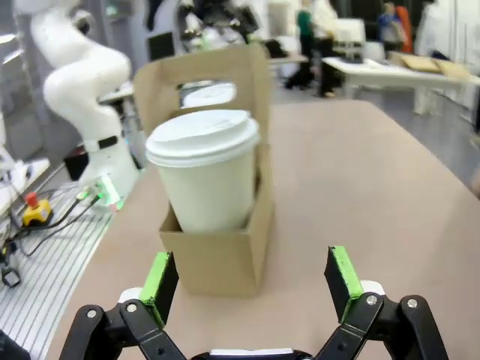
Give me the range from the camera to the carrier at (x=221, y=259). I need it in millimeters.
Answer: Roughly 237 mm.
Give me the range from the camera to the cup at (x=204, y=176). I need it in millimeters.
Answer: Roughly 188 mm.
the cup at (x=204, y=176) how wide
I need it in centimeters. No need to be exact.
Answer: My estimate is 7 cm.
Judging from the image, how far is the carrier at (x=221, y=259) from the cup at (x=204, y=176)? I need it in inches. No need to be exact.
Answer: 3 in
